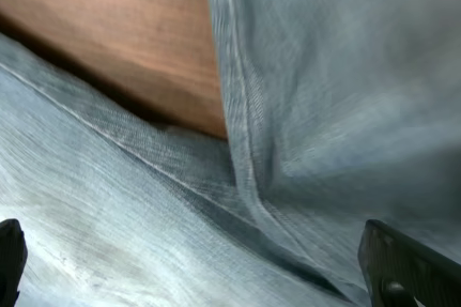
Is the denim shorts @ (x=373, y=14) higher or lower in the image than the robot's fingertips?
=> higher
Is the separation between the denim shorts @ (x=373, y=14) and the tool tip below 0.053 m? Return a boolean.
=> false
